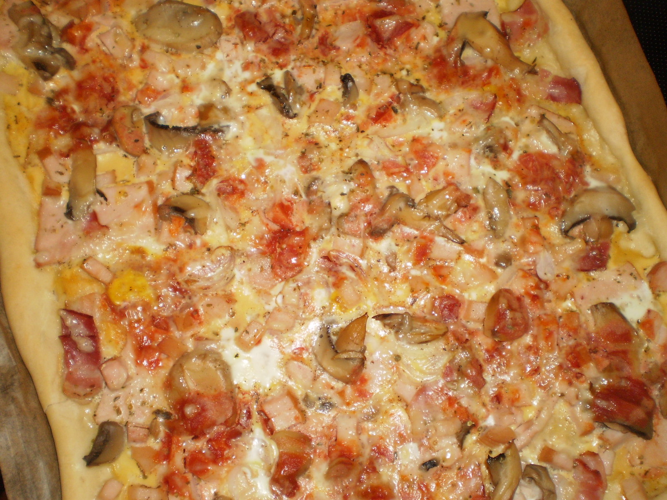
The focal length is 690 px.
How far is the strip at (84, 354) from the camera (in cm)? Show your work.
Edge pixels: (77, 311), (82, 398)
True span: about 4.6 cm
Span in the image = sqrt((82 - 77)^2 + (398 - 311)^2) = 87 px
Depth = focal length * true span / span in the image = 690 * 4.6 / 87 = 36.5 cm
